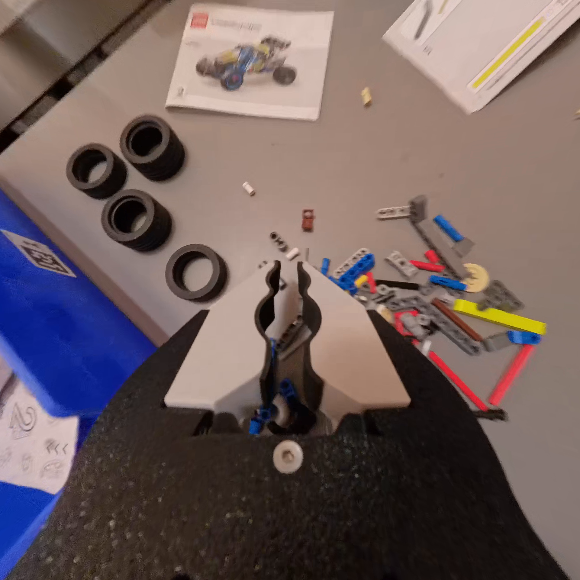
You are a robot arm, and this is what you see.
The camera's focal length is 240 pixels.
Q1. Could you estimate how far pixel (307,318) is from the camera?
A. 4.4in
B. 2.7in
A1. A

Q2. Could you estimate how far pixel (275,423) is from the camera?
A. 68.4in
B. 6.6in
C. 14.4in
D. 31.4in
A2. B

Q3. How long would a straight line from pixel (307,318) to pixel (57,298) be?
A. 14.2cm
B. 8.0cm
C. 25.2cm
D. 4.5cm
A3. A

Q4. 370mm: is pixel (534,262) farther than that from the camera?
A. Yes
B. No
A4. B

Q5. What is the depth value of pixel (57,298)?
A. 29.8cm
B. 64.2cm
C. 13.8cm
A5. C

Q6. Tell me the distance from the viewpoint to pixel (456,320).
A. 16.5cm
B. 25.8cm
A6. A

